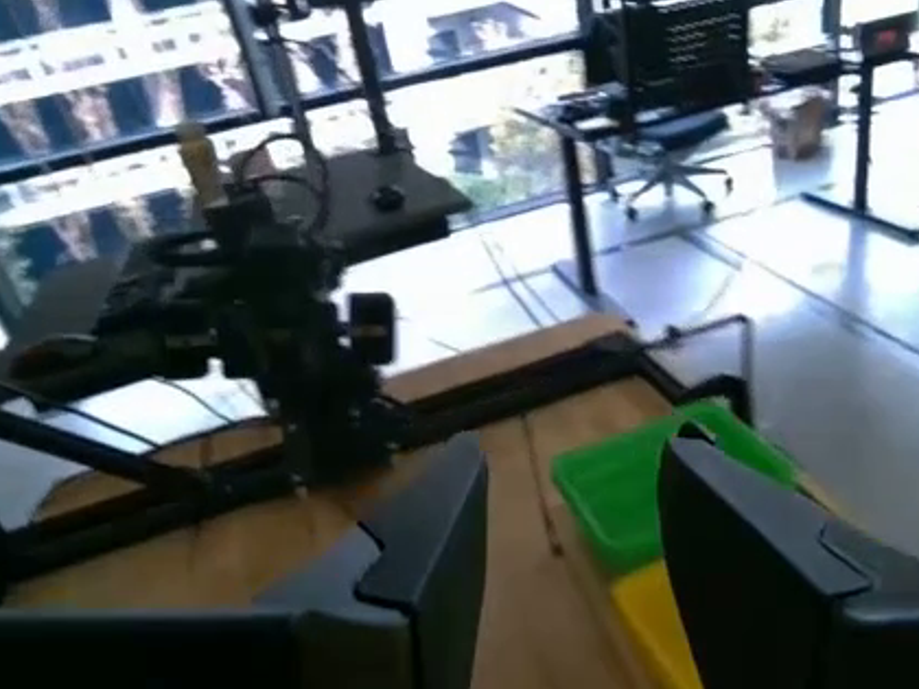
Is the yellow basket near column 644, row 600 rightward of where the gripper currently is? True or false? true
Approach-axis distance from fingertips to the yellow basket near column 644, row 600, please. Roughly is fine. 26 centimetres
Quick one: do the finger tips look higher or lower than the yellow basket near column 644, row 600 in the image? higher
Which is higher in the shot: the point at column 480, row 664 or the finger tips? the finger tips
